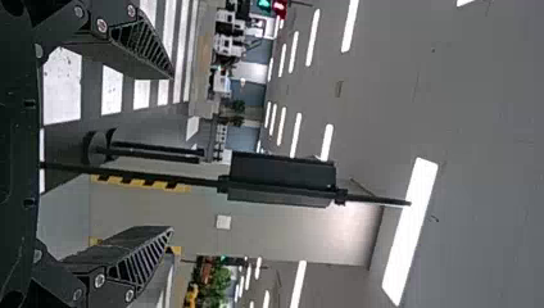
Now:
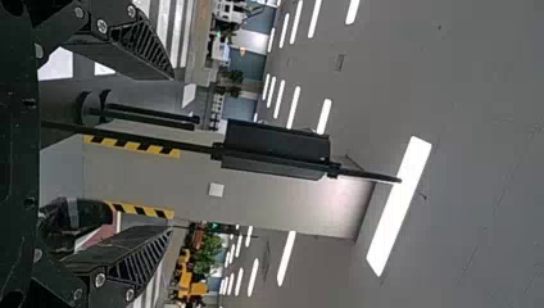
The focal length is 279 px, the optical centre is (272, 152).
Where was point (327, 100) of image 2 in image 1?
[329, 126]
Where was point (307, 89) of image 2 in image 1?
[308, 115]
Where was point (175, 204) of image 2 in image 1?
[182, 239]
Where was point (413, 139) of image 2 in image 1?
[419, 160]
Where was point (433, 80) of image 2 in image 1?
[432, 101]
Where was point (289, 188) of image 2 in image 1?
[296, 217]
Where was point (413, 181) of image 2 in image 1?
[423, 203]
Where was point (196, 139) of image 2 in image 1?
[202, 172]
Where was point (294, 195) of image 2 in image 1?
[302, 224]
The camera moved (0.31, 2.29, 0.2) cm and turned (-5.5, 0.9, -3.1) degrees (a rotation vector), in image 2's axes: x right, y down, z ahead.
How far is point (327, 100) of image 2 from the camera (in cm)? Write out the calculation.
In image 1: (329, 126)
Lens distortion: small
Corrected for the turn = (329, 126) rotated by (5.5, -0.9, 3.1) degrees = (327, 102)
Parallax in y = 102 - 100 = 2 px, too small to triangulate
Estimated depth ≈ 431.9 cm
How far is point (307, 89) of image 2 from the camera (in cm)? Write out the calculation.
In image 1: (308, 115)
Lens distortion: small
Corrected for the turn = (308, 115) rotated by (5.5, -0.9, 3.1) degrees = (307, 89)
Parallax in x = 307 - 307 = 0 px, too small to triangulate
Estimated depth ≈ 561.8 cm
